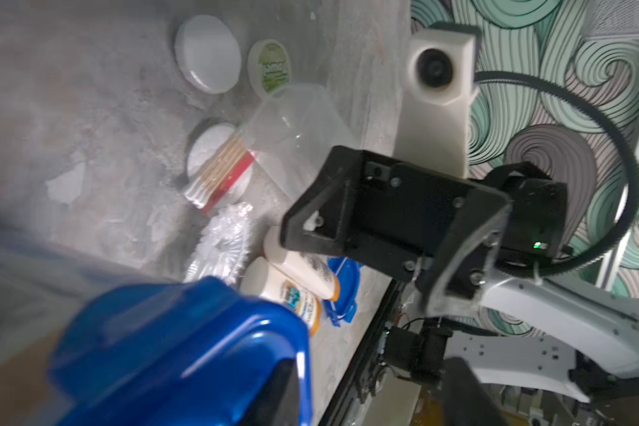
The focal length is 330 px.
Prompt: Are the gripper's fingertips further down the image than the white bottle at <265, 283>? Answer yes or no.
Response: Yes.

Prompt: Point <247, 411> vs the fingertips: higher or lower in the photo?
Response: In the photo, point <247, 411> appears lower than the fingertips.

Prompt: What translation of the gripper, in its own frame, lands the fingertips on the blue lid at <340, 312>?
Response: Measured from the fingertips in gripper coordinates, the blue lid at <340, 312> lies 37 mm to the left, 264 mm down and 265 mm forward.

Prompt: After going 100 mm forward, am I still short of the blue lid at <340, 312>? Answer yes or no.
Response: Yes

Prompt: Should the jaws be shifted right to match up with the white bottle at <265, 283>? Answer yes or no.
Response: No

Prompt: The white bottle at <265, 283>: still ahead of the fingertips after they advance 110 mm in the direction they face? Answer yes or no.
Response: Yes

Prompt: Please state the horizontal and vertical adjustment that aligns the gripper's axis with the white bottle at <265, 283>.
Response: Aligning the claw with the white bottle at <265, 283> in the gripper frame takes 86 mm to the left and 109 mm down.

